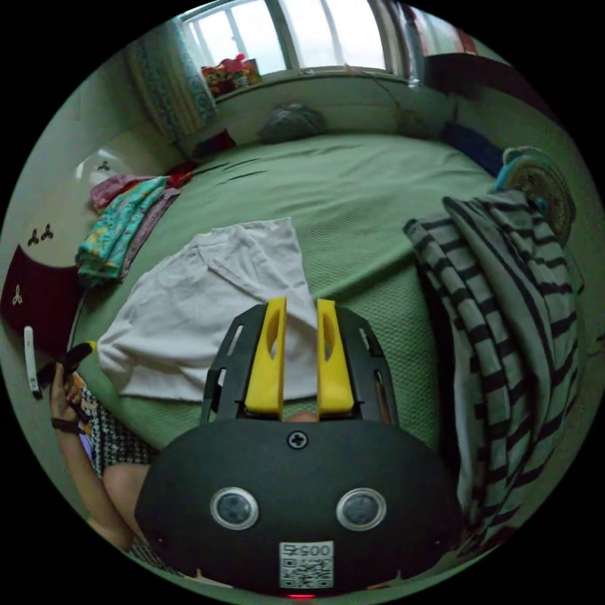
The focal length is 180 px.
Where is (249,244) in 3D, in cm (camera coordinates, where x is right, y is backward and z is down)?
(-10.6, -32.4, -12.3)

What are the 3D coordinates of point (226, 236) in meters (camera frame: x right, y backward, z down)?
(-0.168, -0.344, -0.154)

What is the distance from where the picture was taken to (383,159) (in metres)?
0.458

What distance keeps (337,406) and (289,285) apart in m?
0.210

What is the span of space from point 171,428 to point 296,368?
0.252 m

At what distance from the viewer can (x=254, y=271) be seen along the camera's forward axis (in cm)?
29.0

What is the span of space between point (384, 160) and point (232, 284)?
643mm

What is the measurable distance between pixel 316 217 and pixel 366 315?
0.738 ft

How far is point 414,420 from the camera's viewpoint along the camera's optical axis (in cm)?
16.3

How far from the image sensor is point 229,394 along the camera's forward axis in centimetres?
6.2

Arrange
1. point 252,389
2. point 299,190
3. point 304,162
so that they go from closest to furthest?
point 252,389, point 299,190, point 304,162

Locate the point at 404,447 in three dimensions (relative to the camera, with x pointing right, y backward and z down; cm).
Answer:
(3.2, -4.0, 4.5)

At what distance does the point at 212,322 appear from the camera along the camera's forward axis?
264mm

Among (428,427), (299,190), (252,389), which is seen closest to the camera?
(252,389)

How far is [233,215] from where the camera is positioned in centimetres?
39.6

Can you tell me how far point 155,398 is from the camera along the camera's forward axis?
0.230 metres

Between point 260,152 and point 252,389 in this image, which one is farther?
point 260,152

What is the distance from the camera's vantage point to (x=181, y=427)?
20.5 cm

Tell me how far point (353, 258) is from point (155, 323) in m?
0.393

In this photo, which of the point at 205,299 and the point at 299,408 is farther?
the point at 205,299

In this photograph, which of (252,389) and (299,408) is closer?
(252,389)

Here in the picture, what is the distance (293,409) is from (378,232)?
320 mm

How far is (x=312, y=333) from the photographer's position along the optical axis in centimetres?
22.0
